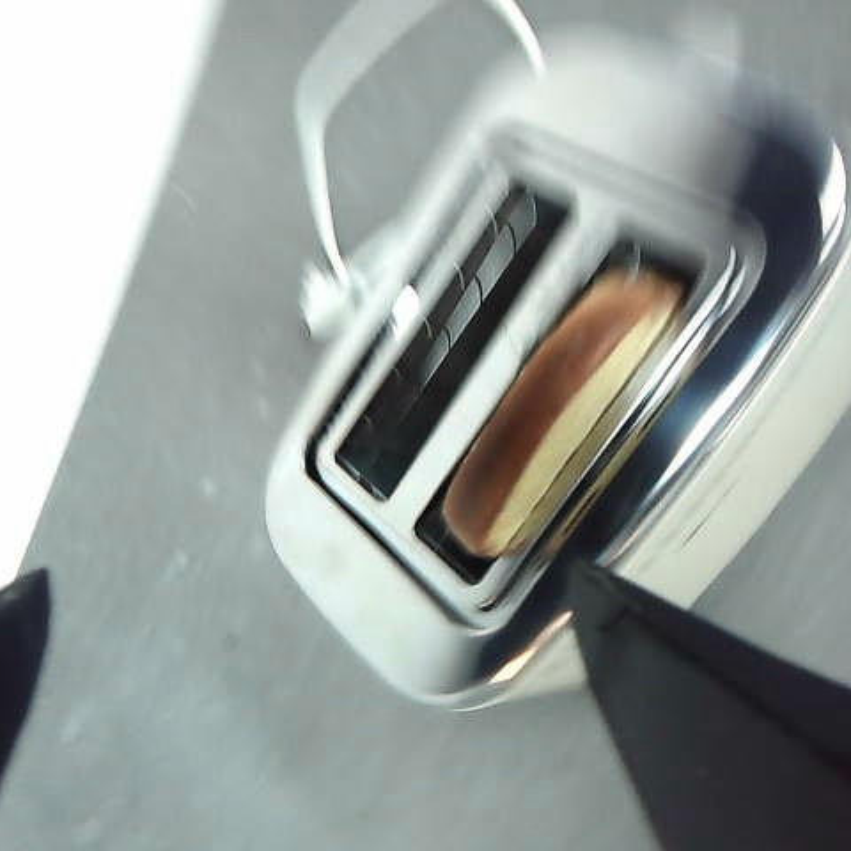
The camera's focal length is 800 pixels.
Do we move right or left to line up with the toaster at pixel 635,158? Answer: right
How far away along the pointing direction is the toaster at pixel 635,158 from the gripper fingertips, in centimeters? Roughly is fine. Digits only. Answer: 18
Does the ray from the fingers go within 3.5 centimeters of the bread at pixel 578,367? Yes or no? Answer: no
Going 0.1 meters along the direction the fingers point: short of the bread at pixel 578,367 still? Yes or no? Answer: yes
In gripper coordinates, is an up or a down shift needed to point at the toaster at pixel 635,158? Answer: up
